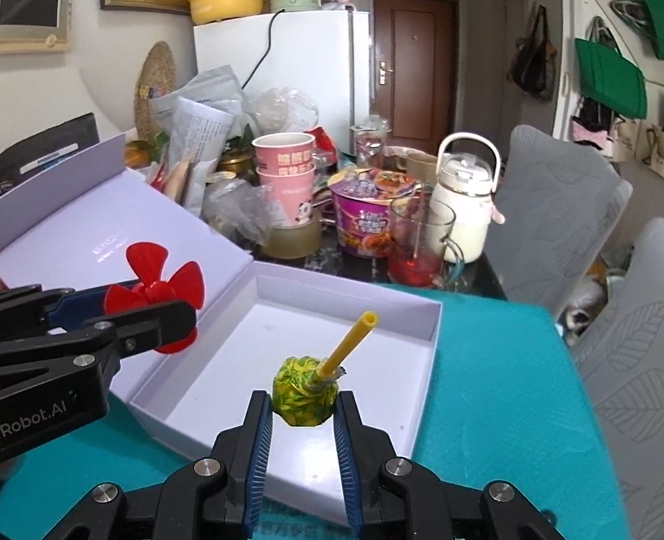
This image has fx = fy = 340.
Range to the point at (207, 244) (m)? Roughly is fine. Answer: 0.38 metres
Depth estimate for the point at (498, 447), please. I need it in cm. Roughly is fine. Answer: 26 centimetres
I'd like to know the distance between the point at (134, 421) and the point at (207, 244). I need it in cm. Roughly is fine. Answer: 21 centimetres
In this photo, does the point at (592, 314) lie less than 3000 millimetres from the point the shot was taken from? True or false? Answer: true
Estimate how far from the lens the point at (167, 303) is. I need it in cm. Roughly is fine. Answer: 13 centimetres
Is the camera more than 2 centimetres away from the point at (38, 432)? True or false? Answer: true
